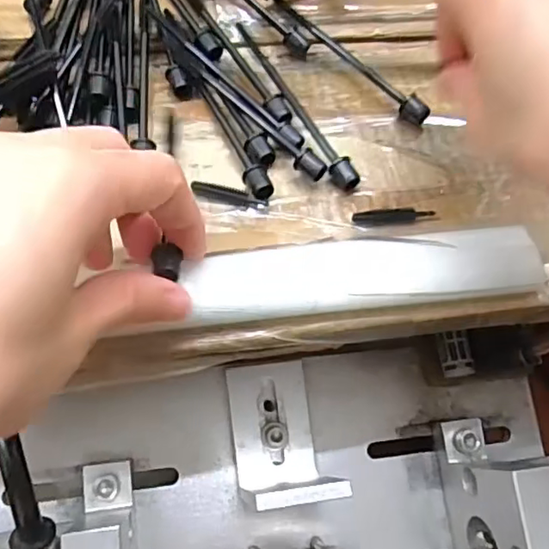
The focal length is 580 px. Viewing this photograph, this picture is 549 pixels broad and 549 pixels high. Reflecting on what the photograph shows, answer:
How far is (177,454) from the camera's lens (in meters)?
0.270

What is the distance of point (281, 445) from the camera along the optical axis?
0.271 m

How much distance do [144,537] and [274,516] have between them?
0.059 meters

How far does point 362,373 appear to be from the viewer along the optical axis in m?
0.295

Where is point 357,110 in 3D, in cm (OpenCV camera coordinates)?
(3.9, -7.7, 27.2)

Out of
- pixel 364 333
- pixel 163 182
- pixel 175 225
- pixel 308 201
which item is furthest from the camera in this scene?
pixel 308 201

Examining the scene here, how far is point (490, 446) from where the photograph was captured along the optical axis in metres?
0.299

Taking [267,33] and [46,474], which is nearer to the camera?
[46,474]

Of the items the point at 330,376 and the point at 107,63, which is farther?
the point at 330,376

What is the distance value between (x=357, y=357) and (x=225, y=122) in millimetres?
134

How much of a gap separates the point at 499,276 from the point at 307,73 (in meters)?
0.137

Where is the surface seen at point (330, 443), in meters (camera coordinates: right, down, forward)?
(0.027, 0.082, 0.281)

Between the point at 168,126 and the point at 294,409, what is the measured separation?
144 mm

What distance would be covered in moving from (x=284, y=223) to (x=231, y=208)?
23mm

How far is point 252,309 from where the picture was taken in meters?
0.205

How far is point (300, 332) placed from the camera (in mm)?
213

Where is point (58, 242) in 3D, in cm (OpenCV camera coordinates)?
(-4.9, -0.7, 12.9)

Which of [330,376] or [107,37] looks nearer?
[107,37]

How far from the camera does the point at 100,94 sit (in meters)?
0.247

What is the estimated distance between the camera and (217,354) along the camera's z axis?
0.211m

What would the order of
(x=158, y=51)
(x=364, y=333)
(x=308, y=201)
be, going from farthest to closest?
(x=158, y=51)
(x=308, y=201)
(x=364, y=333)

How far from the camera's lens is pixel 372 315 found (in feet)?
0.711

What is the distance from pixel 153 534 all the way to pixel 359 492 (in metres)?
0.097
